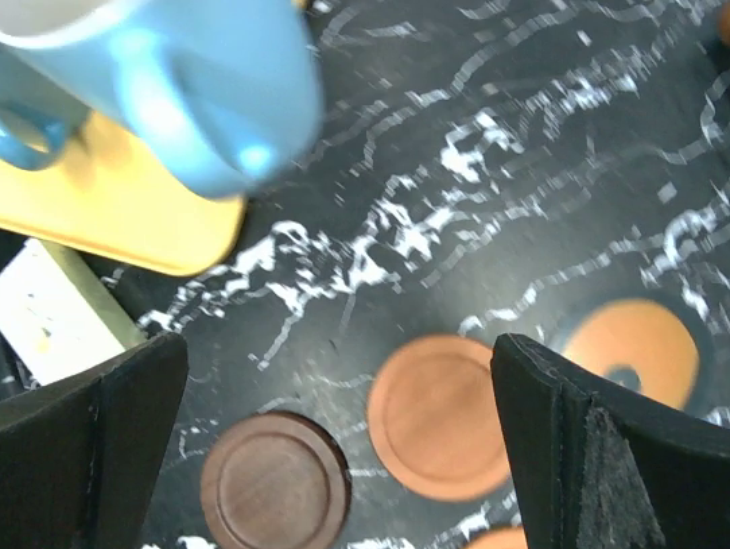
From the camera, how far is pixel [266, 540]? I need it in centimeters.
30.1 cm
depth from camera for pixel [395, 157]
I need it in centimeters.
32.1 cm
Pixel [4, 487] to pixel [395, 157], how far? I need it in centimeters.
27.7 cm
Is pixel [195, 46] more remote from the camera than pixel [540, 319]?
no
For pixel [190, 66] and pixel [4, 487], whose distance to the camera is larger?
pixel [190, 66]
